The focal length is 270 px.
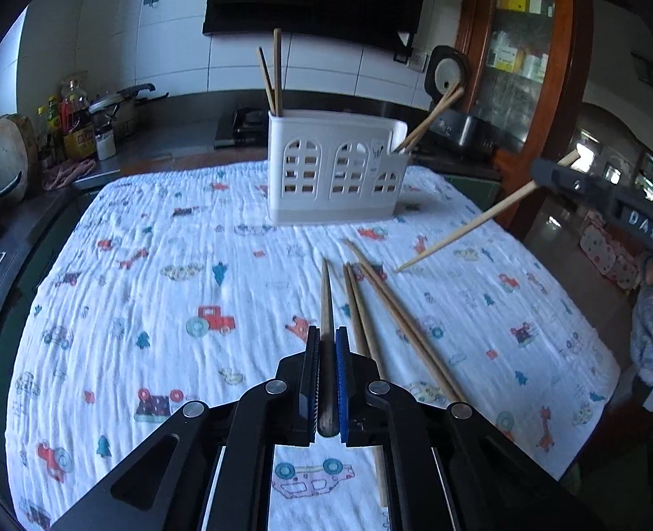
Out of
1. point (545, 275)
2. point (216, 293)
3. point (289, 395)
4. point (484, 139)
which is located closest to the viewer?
point (289, 395)

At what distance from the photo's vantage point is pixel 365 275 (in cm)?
28.9

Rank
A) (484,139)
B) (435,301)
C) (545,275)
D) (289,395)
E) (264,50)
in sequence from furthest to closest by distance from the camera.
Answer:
1. (484,139)
2. (264,50)
3. (545,275)
4. (435,301)
5. (289,395)

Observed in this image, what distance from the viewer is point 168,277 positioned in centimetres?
25.1

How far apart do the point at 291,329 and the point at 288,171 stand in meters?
0.188

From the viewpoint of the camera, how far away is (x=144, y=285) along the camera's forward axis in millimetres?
238

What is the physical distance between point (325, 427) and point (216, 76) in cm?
119.5

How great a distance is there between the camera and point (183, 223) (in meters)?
0.331

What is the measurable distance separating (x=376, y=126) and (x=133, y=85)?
110.3 cm

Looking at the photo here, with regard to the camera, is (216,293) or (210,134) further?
(210,134)

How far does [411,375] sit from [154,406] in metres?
0.212

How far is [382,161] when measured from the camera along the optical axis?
32.5 cm

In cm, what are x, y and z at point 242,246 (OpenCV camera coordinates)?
(-10.1, -2.2, 30.8)

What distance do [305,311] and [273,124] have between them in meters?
0.205

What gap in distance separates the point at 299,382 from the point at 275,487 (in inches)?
4.65

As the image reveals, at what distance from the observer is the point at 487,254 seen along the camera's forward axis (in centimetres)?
36.6

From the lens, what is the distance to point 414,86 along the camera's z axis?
1.079m

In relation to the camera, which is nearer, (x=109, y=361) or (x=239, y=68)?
(x=109, y=361)

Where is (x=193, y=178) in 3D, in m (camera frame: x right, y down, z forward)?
(-0.249, -0.163, 0.436)

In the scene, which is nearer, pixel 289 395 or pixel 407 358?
pixel 289 395

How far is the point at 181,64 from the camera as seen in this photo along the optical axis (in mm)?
723

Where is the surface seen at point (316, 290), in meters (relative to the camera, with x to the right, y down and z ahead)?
(-0.010, 0.025, 0.268)

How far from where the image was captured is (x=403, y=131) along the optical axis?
346 mm
